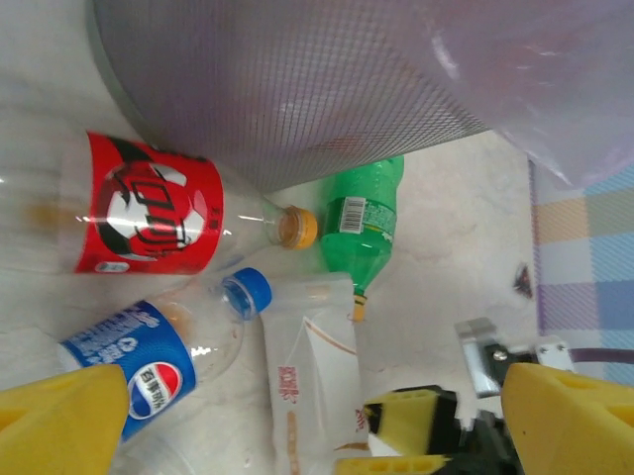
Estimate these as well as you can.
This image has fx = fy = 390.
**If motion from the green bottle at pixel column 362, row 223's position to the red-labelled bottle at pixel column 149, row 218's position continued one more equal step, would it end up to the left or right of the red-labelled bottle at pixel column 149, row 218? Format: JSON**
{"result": "left"}

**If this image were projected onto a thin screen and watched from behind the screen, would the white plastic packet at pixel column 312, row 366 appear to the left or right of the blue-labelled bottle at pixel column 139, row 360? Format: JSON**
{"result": "left"}

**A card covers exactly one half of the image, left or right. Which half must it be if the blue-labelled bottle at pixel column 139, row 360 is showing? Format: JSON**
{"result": "right"}

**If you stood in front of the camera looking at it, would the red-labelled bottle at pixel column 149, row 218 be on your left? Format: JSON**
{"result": "no"}

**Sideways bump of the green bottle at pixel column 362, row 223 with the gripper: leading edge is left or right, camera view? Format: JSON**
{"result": "right"}

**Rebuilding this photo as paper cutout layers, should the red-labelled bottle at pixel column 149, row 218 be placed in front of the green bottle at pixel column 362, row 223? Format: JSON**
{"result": "yes"}

